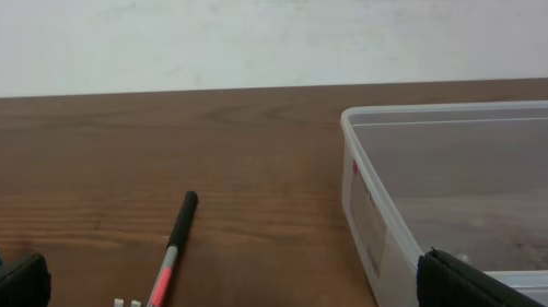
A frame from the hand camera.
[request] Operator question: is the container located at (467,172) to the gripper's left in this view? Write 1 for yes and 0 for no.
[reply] 0
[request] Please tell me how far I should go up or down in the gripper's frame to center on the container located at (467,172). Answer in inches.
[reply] You'd move 4.3 inches down.
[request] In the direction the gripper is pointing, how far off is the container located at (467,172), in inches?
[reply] That'd be 9.2 inches.
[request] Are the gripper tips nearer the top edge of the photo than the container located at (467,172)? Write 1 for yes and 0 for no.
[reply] 0.
